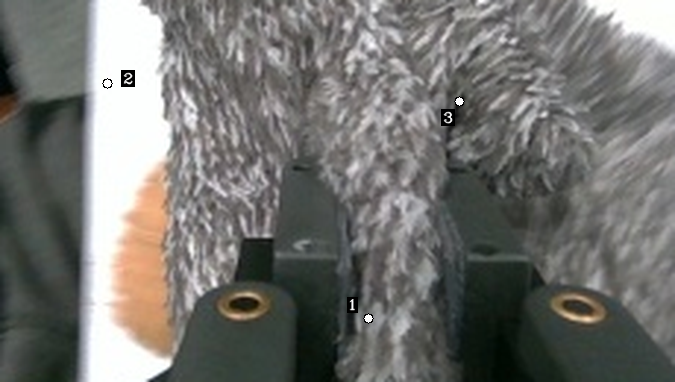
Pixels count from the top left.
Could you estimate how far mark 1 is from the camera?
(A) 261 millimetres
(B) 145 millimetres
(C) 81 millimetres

C

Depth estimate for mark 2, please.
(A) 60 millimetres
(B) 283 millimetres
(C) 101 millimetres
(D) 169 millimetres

B

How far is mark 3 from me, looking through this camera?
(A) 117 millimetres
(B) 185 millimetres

A

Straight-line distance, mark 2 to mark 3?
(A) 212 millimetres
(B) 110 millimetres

A

